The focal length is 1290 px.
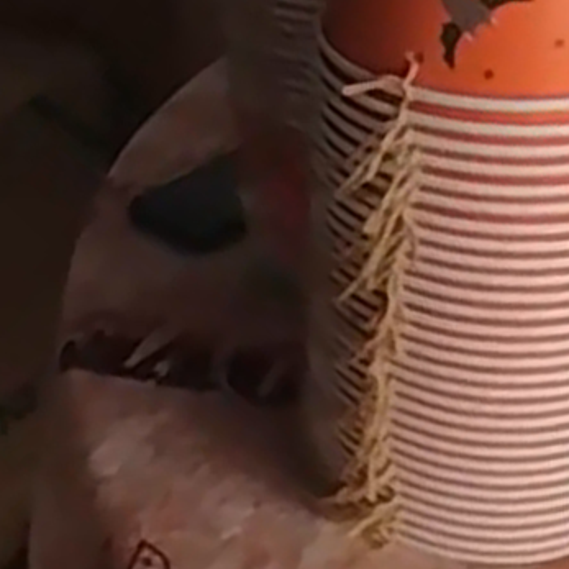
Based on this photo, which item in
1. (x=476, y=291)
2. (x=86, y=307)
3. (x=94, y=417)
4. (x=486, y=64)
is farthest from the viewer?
(x=86, y=307)

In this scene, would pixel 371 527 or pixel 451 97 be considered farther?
pixel 371 527

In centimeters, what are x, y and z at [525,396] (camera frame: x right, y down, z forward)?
(10.6, 4.9, 59.9)

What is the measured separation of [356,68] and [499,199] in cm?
8.0

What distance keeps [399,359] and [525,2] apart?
6.56 inches

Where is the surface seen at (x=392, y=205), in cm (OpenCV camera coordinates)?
(4.2, -3.2, 52.3)

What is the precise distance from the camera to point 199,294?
787 millimetres

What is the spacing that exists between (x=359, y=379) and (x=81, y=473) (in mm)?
176

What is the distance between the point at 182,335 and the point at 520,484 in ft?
0.739

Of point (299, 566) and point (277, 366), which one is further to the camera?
point (277, 366)

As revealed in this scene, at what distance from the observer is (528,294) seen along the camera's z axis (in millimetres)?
573

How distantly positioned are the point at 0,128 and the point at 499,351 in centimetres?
95.8

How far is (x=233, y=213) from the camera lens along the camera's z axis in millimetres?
847

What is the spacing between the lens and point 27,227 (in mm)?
1503

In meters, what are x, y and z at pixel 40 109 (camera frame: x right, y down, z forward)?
(-0.279, -0.201, 1.458)

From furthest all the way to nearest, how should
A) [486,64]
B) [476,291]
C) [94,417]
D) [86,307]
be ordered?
[86,307]
[94,417]
[476,291]
[486,64]

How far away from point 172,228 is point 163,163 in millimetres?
114

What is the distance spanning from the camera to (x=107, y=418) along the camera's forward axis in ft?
2.296

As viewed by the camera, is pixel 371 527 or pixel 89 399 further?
pixel 89 399

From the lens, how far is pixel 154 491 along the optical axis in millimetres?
652

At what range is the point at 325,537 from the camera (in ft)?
2.053

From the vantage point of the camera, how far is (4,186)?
1.462 m

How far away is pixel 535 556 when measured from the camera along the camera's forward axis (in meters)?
0.622
